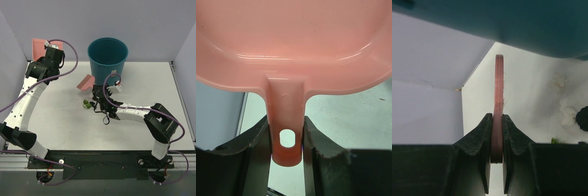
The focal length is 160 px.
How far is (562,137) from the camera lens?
261 millimetres

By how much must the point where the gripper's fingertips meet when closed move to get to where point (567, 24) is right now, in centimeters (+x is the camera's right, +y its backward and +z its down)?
(7.0, -0.5, -9.2)

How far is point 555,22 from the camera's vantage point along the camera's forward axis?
5.93 inches

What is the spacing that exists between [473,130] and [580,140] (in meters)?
0.20

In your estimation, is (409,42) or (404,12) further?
(409,42)

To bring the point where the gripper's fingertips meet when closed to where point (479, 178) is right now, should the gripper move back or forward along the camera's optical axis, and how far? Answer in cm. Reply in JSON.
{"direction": "back", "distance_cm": 8.8}

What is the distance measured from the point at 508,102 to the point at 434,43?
324mm

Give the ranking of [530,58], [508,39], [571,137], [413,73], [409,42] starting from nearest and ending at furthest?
1. [508,39]
2. [571,137]
3. [530,58]
4. [409,42]
5. [413,73]

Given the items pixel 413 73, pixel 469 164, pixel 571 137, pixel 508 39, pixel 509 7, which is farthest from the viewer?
pixel 413 73

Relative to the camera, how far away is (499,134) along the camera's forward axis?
0.12 metres

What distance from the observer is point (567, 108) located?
0.26 metres

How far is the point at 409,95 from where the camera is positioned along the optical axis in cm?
69.1

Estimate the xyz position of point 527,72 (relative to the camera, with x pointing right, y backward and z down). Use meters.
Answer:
(0.086, -0.366, -0.058)

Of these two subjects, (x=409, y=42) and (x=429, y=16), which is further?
(x=409, y=42)

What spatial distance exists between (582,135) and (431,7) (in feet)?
0.81

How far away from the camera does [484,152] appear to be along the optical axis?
0.06 m

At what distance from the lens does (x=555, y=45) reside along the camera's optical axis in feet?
0.61

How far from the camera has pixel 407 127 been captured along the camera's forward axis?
0.63 metres

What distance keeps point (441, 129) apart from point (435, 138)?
0.148 ft

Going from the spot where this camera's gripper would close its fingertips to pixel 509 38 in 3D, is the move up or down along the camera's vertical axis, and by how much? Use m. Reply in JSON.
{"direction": "up", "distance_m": 0.083}

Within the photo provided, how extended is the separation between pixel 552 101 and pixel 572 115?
5.0 cm

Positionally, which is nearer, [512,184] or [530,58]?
[512,184]

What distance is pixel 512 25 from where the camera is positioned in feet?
0.49

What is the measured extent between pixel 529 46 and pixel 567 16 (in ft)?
0.18

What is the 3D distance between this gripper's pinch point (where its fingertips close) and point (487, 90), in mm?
390

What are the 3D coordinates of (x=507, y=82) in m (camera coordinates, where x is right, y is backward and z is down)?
(0.048, -0.436, -0.043)

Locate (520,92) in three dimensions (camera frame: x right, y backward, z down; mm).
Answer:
(73, -380, -14)
